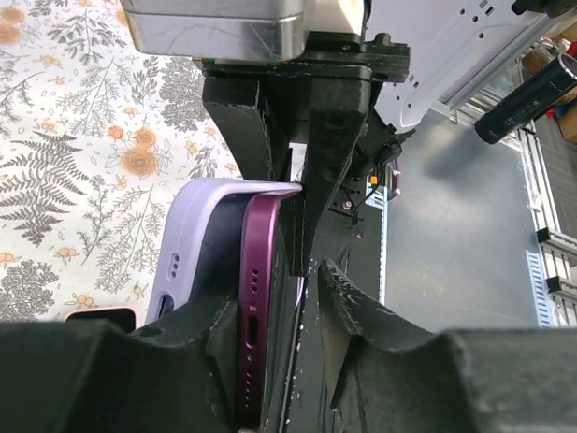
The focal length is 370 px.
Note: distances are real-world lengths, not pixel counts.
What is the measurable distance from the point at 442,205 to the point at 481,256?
0.118 m

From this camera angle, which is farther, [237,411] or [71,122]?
[71,122]

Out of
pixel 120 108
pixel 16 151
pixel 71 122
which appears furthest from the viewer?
pixel 120 108

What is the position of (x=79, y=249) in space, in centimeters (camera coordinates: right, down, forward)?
(-24.7, 3.9, 42.8)

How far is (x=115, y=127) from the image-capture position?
513 mm

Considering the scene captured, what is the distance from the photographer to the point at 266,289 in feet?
0.320

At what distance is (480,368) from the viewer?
3.2cm

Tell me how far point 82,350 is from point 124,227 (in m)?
0.465

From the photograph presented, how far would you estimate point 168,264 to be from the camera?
0.102 meters

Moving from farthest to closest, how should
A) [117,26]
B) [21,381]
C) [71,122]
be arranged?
[117,26] > [71,122] > [21,381]

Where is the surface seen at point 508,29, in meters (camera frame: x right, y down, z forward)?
(0.226, -0.193, 0.371)

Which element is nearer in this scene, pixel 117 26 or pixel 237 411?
pixel 237 411

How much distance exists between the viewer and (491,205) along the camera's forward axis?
751 millimetres

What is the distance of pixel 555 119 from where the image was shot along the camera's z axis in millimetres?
2800

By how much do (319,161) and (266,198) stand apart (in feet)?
0.200

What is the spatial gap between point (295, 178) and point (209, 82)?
1.501 ft

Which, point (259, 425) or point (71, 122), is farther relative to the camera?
point (71, 122)

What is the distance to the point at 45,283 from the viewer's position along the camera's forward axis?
40.0 cm

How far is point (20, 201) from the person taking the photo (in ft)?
1.400

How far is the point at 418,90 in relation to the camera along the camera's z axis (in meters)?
0.461

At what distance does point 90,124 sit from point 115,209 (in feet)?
0.440

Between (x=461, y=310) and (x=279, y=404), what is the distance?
1.143 ft

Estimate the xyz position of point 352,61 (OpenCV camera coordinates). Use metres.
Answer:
(0.022, -0.054, 0.126)
